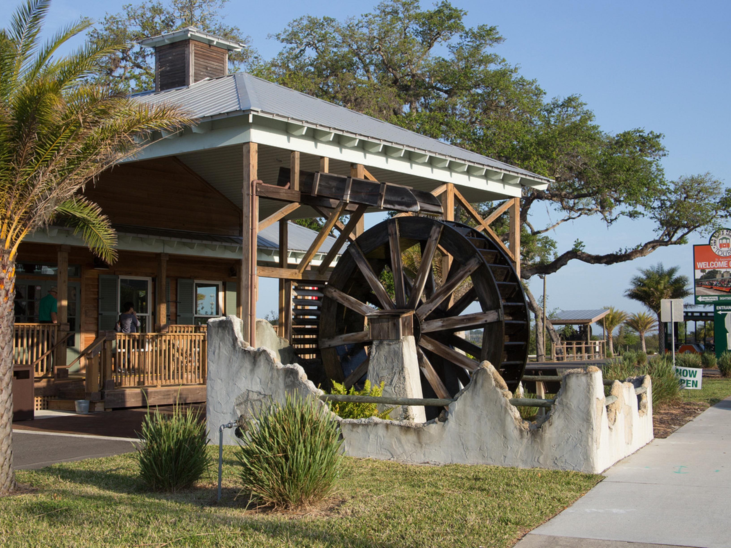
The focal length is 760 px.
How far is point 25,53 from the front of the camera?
24.9ft

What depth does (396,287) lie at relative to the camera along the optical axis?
39.8 ft

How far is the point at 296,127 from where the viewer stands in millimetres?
12090

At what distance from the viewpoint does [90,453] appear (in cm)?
938

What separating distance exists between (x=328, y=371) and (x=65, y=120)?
6.70 meters

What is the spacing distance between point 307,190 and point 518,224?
6.06 meters

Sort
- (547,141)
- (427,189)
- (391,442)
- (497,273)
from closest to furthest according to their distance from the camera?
(391,442)
(497,273)
(427,189)
(547,141)

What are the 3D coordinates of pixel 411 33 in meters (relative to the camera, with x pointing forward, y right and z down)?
(41.49, 2.51, -13.17)

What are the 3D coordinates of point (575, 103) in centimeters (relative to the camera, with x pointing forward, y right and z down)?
(3600, 1001, -813)

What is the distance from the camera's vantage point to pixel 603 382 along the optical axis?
11245mm

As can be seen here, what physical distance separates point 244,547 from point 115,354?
9.90 metres

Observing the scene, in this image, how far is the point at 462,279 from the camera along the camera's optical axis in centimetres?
1146

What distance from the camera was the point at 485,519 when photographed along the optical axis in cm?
589

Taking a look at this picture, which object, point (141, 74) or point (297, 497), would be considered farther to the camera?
point (141, 74)

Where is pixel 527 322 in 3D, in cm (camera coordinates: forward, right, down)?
(1151, 246, 74)

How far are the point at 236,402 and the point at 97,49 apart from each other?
184 inches

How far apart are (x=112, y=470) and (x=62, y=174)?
321cm

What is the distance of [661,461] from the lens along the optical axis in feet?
28.2

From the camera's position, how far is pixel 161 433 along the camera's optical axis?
7163 mm

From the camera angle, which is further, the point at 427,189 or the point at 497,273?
the point at 427,189

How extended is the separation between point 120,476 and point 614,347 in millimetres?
50467

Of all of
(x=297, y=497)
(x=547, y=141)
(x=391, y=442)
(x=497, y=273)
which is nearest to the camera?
(x=297, y=497)

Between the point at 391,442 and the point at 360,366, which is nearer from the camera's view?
the point at 391,442
